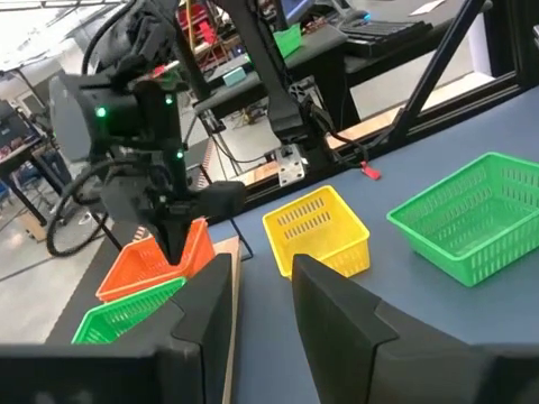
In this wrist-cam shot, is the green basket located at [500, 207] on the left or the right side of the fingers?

Right

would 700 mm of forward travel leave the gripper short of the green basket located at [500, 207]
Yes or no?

No

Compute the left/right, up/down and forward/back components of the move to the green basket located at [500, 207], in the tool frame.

312 mm right, then 93 mm down, then 309 mm forward

